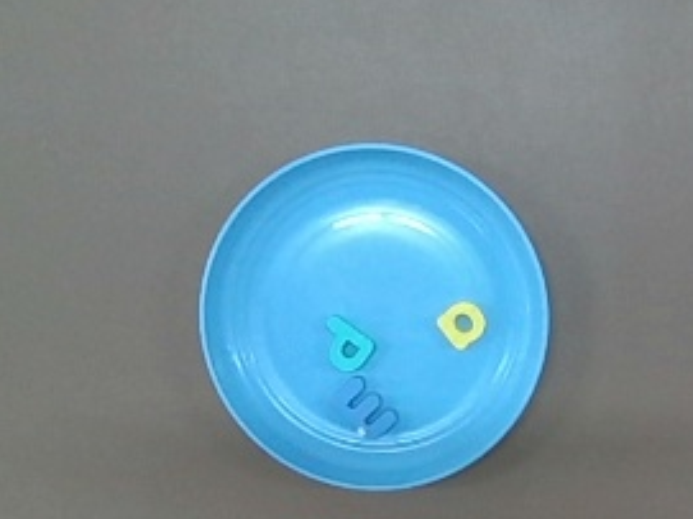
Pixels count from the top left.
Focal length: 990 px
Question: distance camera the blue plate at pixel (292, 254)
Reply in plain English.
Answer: Looks like 58.3 cm.

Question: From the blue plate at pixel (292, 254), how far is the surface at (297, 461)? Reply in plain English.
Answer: Roughly 12.0 cm in a straight line.

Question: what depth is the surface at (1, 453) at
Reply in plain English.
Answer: The depth is 62.1 cm.

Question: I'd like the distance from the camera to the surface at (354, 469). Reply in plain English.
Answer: About 57.6 cm.

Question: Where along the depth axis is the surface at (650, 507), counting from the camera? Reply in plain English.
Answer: Maybe 57.3 cm.

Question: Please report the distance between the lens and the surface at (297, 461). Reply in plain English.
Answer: I'd say 57.7 cm.

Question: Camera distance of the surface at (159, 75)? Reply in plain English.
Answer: The depth is 59.5 cm.

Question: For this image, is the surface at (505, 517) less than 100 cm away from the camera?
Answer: Yes

